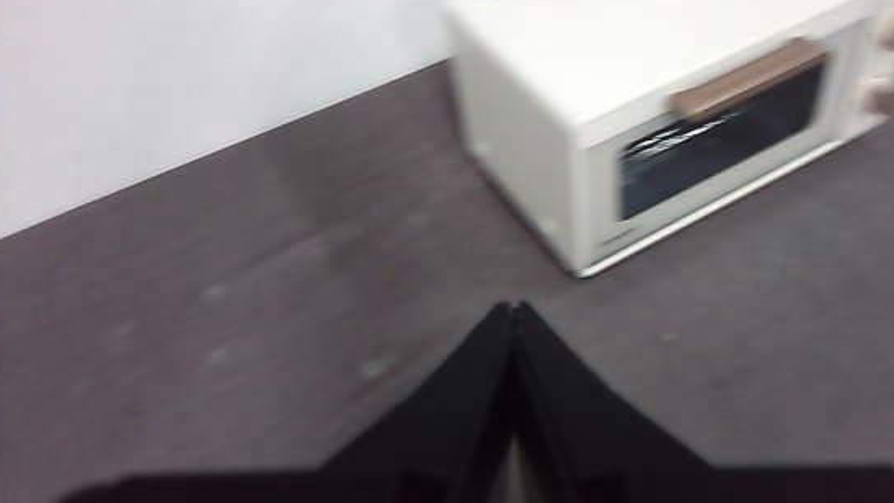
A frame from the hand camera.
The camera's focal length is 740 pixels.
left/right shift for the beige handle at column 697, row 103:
right by 13.2 centimetres
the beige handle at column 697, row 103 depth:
52.9 centimetres
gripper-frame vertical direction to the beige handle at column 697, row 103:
down
